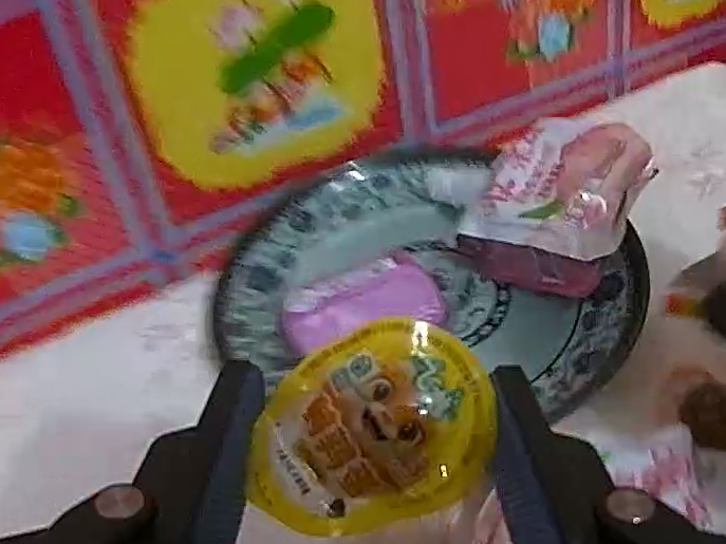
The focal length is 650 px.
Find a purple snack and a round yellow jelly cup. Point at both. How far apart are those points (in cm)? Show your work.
Purple snack: at (364, 301), depth: about 23.8 cm
Round yellow jelly cup: at (374, 438), depth: about 10.3 cm
Offset across the image: about 0.5 cm
Depth offset = 23.8 - 10.3 = 13.5 cm
Distance = sqrt(offset across the image^2 + depth offset^2) = sqrt(0.5^2 + 13.5^2) = 13.5 cm
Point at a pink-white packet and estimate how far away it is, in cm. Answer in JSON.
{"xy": [554, 190], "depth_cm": 24.0}
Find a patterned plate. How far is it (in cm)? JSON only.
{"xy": [591, 375], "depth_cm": 19.9}
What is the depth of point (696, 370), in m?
0.21
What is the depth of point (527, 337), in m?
0.23
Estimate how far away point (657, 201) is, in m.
0.28
